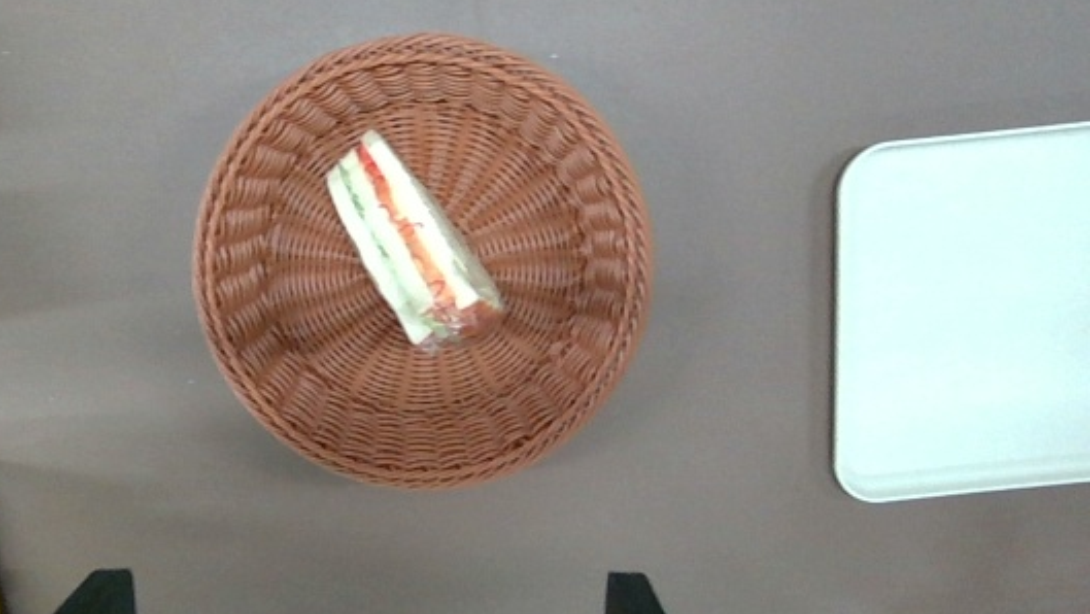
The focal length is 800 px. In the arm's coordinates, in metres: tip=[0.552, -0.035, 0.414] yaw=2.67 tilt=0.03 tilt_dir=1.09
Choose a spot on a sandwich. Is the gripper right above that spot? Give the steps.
Sandwich: pixel (413, 242)
Going straight down, the gripper lands at: (411, 323)
Gap right in the image ≈ 0.001 m
Gap up in the image ≈ 0.043 m
Image right, in the arm's axes = (cos(yaw), sin(yaw)) = (cos(2.67), sin(2.67)) = (-0.891, 0.454)
Image up, in the arm's axes = (-sin(yaw), cos(yaw)) = (-0.454, -0.891)
Move = gap right * image right + gap up * image up = 0.001 * (-0.891, 0.454) + 0.043 * (-0.454, -0.891) = (-0.020, -0.038) m
New position = tip + move = (0.552, -0.035) + (-0.020, -0.038) = (0.532, -0.073) m
Distance to move = sqrt((-0.020)^2 + (-0.038)^2) = 0.043 m
Lined up (within 0.02 m)? 0.043 >= 0.02, so no
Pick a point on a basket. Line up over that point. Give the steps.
Basket: pixel (266, 349)
Going straight down, the gripper lands at: (411, 323)
Gap right in the image ≈ -0.102 m
Gap up in the image ≈ -0.035 m
Image right, in the arm's axes = (cos(yaw), sin(yaw)) = (cos(2.67), sin(2.67)) = (-0.891, 0.454)
Image up, in the arm's axes = (-sin(yaw), cos(yaw)) = (-0.454, -0.891)
Move = gap right * image right + gap up * image up = -0.102 * (-0.891, 0.454) + (-0.035) * (-0.454, -0.891) = (0.107, -0.015) m
New position = tip + move = (0.552, -0.035) + (0.107, -0.015) = (0.659, -0.050) m
Distance to move = sqrt(0.107^2 + (-0.015)^2) = 0.108 m
Lined up already (within 0.02 m)? 0.108 >= 0.02, so no
